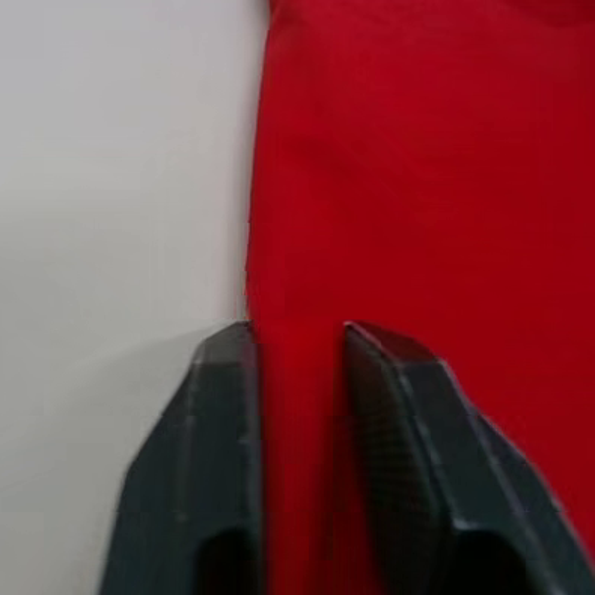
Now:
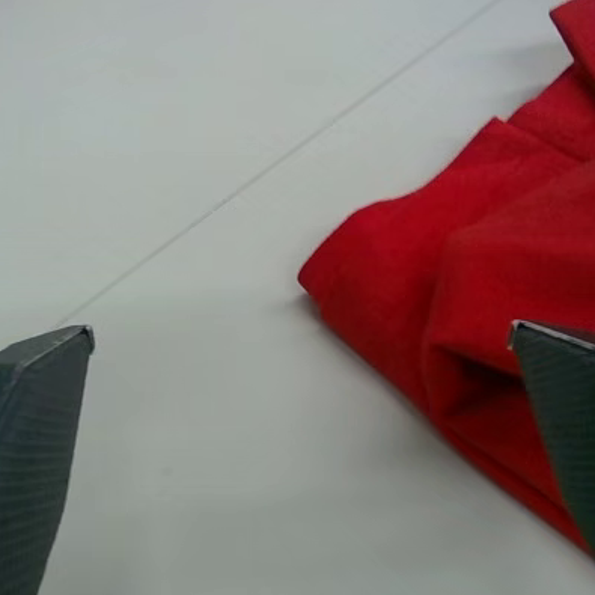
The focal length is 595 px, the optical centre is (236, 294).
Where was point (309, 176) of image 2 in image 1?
out of view
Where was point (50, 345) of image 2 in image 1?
on the gripper
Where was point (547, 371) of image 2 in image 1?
on the gripper
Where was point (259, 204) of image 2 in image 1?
out of view
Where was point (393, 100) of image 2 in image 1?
out of view
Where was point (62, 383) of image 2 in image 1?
on the gripper
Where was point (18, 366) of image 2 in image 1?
on the gripper
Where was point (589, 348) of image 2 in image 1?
on the gripper
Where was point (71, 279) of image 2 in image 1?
out of view
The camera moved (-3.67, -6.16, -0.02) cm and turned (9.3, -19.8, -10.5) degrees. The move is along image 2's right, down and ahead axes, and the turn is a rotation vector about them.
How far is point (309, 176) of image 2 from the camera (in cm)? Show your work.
Match in image 1: out of view, so can't triangulate
Depth ≈ 20.2 cm
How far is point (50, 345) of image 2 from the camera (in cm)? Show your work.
Match in image 1: it moves with the camera, so can't triangulate
Depth ≈ 8.5 cm
